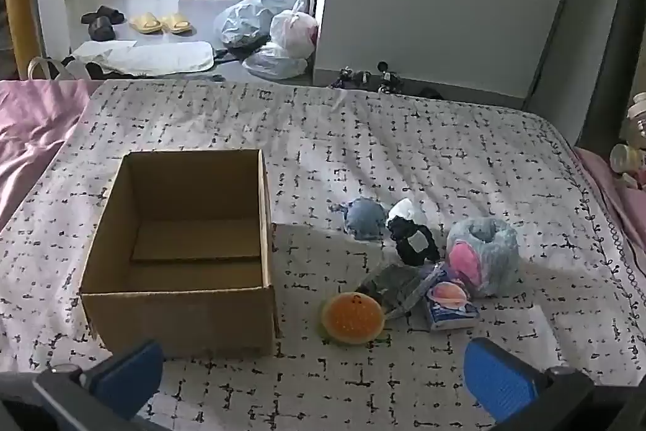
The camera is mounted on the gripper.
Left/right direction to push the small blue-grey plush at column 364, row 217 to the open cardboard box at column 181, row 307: left.
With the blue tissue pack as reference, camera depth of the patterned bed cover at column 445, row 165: farther.
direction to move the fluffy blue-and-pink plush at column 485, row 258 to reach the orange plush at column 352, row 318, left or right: left
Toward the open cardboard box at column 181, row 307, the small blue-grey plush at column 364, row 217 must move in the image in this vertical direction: down.
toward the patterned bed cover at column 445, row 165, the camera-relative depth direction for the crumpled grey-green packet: farther
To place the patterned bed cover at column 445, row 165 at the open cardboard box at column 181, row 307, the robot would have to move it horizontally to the left in the image.
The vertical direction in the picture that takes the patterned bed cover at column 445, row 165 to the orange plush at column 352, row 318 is down.
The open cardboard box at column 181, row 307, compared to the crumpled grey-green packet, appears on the left side in the image.
